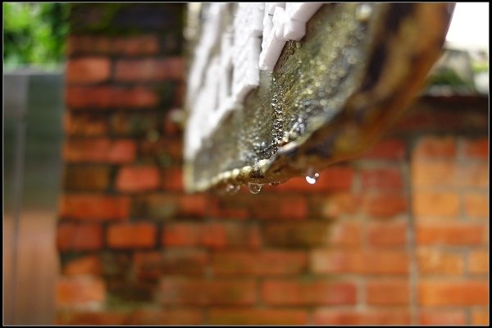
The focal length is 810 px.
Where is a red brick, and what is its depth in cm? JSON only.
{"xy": [257, 316], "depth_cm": 171.9}
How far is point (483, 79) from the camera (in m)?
1.709
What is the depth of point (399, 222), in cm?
171.6
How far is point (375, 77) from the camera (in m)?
0.780
